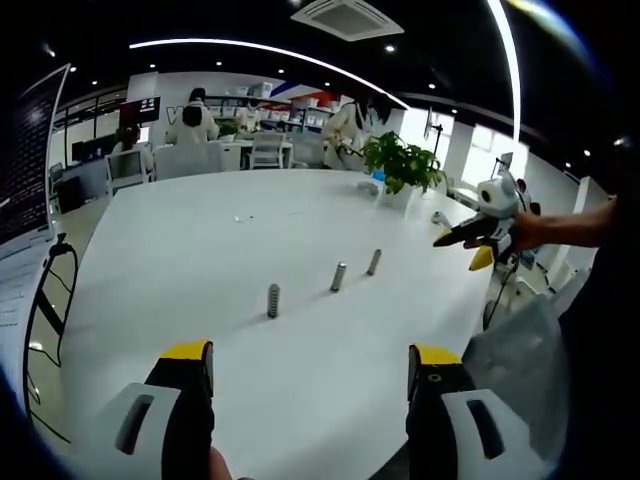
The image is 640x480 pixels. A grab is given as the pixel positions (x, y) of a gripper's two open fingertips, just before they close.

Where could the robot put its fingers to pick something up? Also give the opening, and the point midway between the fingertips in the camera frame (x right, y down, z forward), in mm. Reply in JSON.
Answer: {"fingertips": [[333, 268], [343, 289]], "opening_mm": 55, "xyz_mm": [40, 50, 359]}

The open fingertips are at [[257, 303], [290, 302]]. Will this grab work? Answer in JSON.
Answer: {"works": true}

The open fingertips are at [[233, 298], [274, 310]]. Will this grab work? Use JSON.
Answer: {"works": false, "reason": "slips"}

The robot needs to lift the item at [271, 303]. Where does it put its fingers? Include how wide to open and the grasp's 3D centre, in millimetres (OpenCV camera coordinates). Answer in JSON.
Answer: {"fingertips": [[262, 301], [285, 302]], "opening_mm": 33, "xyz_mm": [-58, 74, 285]}

